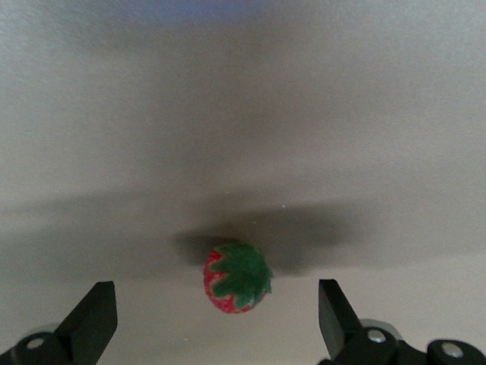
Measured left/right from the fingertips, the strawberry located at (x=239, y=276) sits 0.010 metres right.
